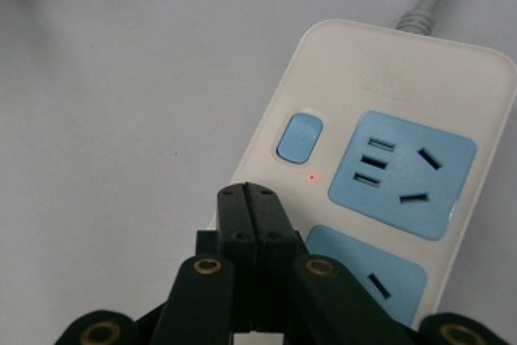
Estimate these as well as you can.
The real-world width of the blue button located at <305, 126> is close to 1.1cm.
In this image, the depth of the blue button located at <305, 126> is roughly 11.6cm.
The direct distance between the power strip located at <370, 151> and the blue button located at <305, 126> works out to 2.2cm.
At its longest, the blue button located at <305, 126> measures roughly 1.8cm.
